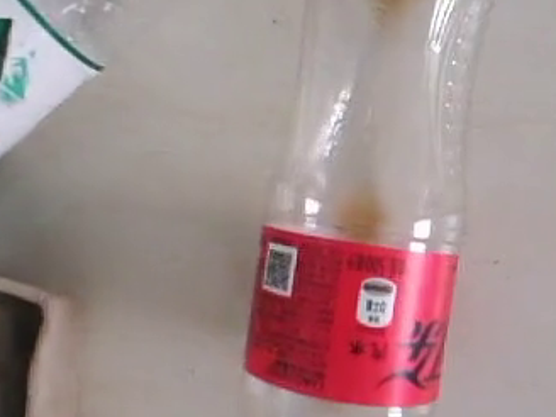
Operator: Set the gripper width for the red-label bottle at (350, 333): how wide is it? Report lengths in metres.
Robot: 0.058 m
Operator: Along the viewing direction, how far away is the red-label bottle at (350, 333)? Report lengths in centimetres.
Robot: 23.2 cm
